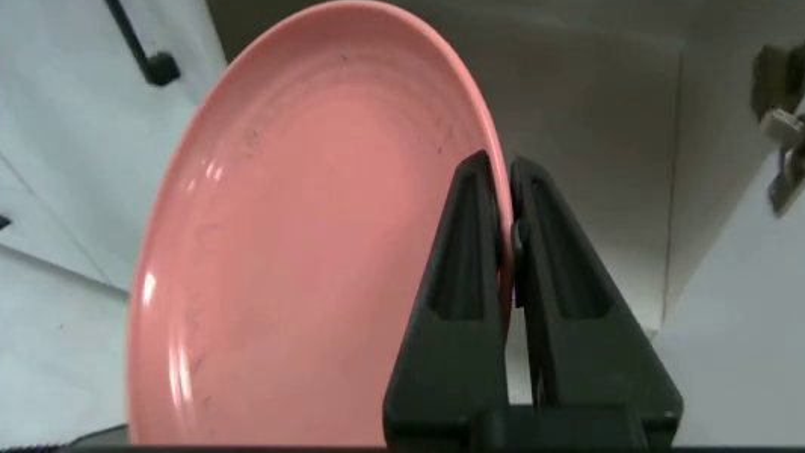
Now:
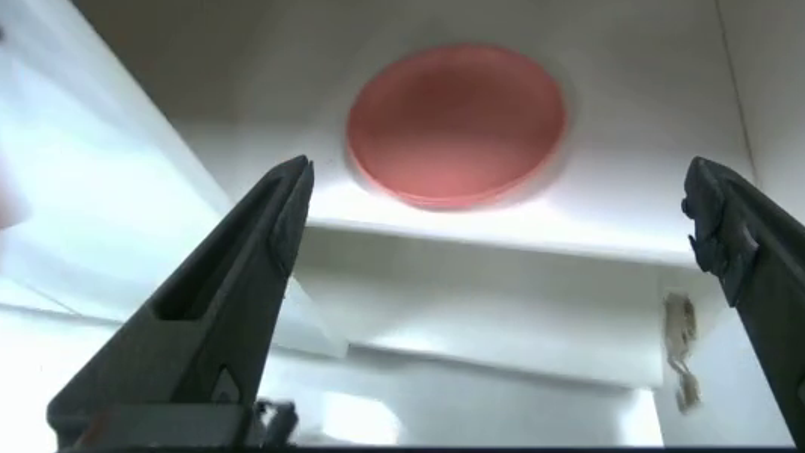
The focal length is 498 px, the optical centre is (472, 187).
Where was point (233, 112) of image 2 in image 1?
hidden
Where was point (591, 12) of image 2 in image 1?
[578, 125]
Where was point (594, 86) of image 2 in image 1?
[565, 181]
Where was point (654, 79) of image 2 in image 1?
[611, 184]
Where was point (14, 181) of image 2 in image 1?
[143, 168]
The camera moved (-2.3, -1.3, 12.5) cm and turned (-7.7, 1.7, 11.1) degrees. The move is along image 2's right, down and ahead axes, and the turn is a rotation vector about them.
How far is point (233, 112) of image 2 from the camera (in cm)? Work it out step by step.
In image 1: hidden, so can't triangulate
Depth ~ 40.8 cm
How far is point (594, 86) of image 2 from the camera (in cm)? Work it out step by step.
In image 1: (565, 181)
Lens distortion: small
Without the rotation = (565, 181) rotated by (7.7, -1.7, -11.1) degrees = (542, 98)
Disparity in x = 542 - 594 = -52 px
Pixels from centre = 542 - 472 = 70 px
Depth = (focal length * move right - pixels from centre * move ahead) / disparity = (498 * (-2.3) - 70 * 12.5) / (-52) = (-1145.4 - 875) / (-52) = -2020.4 / (-52) = 38.9 cm
